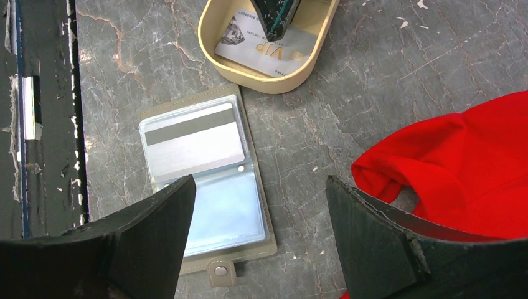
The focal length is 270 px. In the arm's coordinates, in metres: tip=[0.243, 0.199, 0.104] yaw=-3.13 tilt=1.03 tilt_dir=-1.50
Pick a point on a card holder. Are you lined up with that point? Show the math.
Card holder: pixel (197, 141)
Where the gripper would land, going straight down: (270, 183)
Offset right in the image ≈ -0.066 m
Offset up in the image ≈ 0.037 m
Image right, in the arm's axes = (cos(yaw), sin(yaw)) = (cos(-3.13), sin(-3.13)) = (-1.000, -0.012)
Image up, in the arm's axes = (-sin(yaw), cos(yaw)) = (0.012, -1.000)
Move = offset right * image right + offset up * image up = -0.066 * (-1.000, -0.012) + 0.037 * (0.012, -1.000) = (0.066, -0.036) m
Goal = tip + move = (0.243, 0.199) + (0.066, -0.036) = (0.309, 0.163) m
Distance to move = sqrt(0.066^2 + (-0.036)^2) = 0.075 m
Lined up (within 0.02 m)? 0.075 >= 0.02, so no
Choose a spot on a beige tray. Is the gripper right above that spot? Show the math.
Beige tray: pixel (314, 15)
Where the gripper would land, going straight down: (270, 183)
Offset right in the image ≈ 0.043 m
Offset up in the image ≈ 0.159 m
Image right, in the arm's axes = (cos(yaw), sin(yaw)) = (cos(-3.13), sin(-3.13)) = (-1.000, -0.012)
Image up, in the arm's axes = (-sin(yaw), cos(yaw)) = (0.012, -1.000)
Move = offset right * image right + offset up * image up = 0.043 * (-1.000, -0.012) + 0.159 * (0.012, -1.000) = (-0.041, -0.160) m
Goal = tip + move = (0.243, 0.199) + (-0.041, -0.160) = (0.202, 0.039) m
Distance to move = sqrt((-0.041)^2 + (-0.160)^2) = 0.165 m
Lined up (within 0.02 m)? 0.165 >= 0.02, so no
